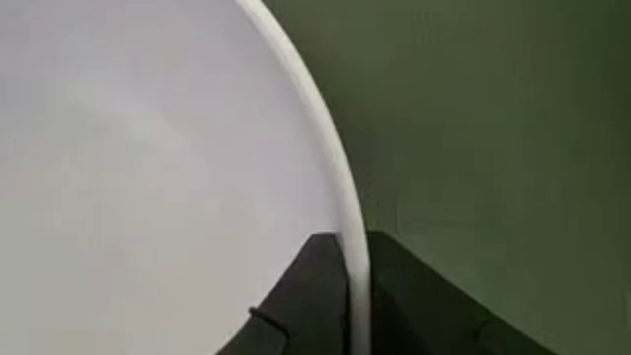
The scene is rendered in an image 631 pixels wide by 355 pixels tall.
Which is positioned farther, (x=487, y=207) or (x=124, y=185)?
(x=487, y=207)

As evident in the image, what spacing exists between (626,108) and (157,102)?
195 millimetres

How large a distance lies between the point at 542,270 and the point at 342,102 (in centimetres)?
10.6

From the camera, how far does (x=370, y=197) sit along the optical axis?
0.254 m

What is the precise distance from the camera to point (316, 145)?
10.2cm

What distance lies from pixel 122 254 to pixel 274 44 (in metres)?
0.072

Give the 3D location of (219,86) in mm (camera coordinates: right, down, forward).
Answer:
(-19, -18, 126)

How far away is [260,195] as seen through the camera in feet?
0.428

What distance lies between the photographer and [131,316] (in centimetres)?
14.7

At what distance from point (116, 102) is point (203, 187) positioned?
2.7cm

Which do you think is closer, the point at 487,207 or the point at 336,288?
the point at 336,288

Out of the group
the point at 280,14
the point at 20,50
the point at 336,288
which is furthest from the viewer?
the point at 280,14

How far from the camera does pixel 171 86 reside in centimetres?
13.3

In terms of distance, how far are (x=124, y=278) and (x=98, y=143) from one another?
3.2cm

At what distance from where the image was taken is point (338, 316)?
7.5 cm

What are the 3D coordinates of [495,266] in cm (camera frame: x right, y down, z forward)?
(7.1, 3.6, 26.2)

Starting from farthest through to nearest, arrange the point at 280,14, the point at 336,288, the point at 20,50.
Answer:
the point at 280,14 → the point at 20,50 → the point at 336,288

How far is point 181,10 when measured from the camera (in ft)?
0.390

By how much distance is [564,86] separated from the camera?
251 mm

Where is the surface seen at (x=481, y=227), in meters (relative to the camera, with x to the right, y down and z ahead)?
(0.065, 0.019, 0.259)

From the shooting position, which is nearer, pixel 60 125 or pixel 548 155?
pixel 60 125

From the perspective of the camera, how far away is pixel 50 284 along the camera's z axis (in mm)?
150

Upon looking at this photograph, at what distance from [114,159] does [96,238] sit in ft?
0.064
